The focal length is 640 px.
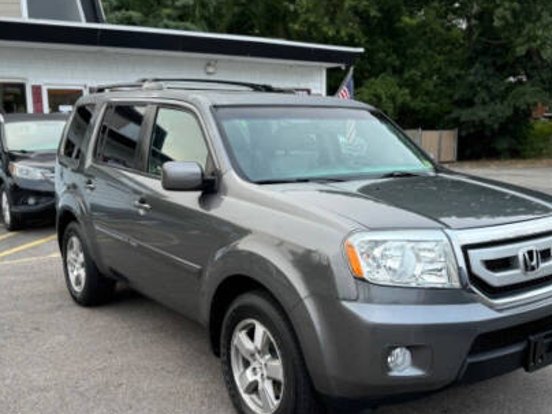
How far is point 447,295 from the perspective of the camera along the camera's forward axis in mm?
2819

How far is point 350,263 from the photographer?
283 centimetres

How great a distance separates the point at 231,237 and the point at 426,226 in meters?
1.09

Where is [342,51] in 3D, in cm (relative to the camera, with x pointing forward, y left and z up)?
(1868, -194, 451)

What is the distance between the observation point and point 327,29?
2686cm

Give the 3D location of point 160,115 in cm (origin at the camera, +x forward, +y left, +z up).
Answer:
(443, 78, 62)

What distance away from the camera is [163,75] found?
16.6 m

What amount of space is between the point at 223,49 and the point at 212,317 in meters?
13.6

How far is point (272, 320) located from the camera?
3149 mm

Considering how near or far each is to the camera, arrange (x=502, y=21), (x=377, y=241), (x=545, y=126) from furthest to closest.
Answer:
(x=545, y=126) > (x=502, y=21) > (x=377, y=241)

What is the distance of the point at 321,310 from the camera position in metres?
2.88

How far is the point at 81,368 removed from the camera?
4.36 meters

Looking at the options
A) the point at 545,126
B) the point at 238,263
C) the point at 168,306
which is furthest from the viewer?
the point at 545,126

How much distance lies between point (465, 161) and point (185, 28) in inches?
512

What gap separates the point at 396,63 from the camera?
93.5 ft

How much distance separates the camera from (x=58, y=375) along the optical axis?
13.9ft

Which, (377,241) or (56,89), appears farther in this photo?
(56,89)

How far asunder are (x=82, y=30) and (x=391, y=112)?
15.0m

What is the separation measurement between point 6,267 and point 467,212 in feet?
19.3

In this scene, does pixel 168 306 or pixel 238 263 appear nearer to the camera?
pixel 238 263

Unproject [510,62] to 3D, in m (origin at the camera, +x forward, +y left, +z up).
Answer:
(26.60, -9.82, 6.05)

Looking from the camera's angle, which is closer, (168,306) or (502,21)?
(168,306)

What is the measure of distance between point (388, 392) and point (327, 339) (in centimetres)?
36
